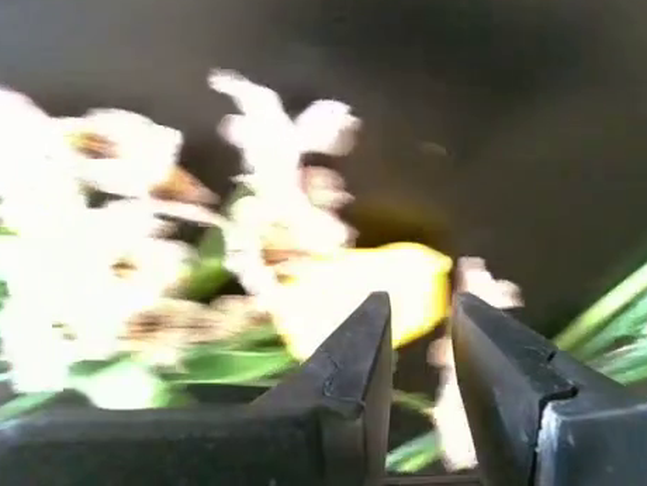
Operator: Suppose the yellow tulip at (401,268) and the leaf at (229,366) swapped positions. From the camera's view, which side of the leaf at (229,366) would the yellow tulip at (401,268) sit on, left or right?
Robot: left
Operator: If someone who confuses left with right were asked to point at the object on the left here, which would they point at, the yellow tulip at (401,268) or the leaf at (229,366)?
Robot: the yellow tulip
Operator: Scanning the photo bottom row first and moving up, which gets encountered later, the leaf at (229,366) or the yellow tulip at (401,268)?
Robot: the yellow tulip
